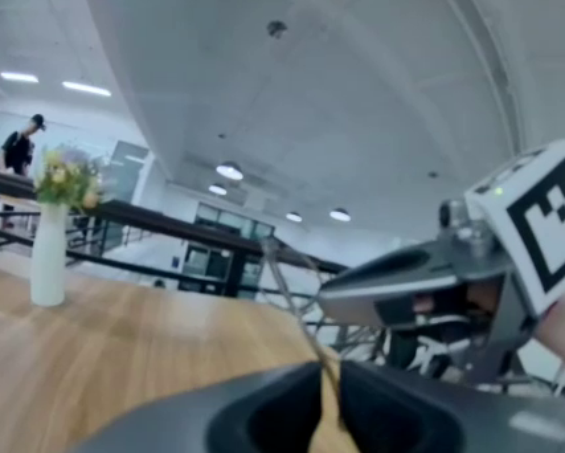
(1) Between the spot at pixel (514, 281) and the spot at pixel (393, 123), which is nearer the lens? Answer in a sentence.
Solution: That would be the spot at pixel (514, 281).
(2) Depth to the spot at pixel (364, 96), please. Answer in a sentence.
Solution: It's 2.67 metres away.
(3) How far apart, point to point, are the spot at pixel (237, 143) and the spot at pixel (429, 160)? Tell me briefly.
Solution: About 4.15 metres.
(4) the depth at the spot at pixel (326, 208)? Tell me briefly.
Solution: 6.54 metres, roughly.
(5) Of the spot at pixel (429, 160) and the spot at pixel (237, 143), which is a longer way from the camera? Answer in a sentence.
Solution: The spot at pixel (237, 143) is the farther one.
(6) what depth is the spot at pixel (299, 114) at
Answer in a sentence.
Solution: I'd estimate 3.45 metres.
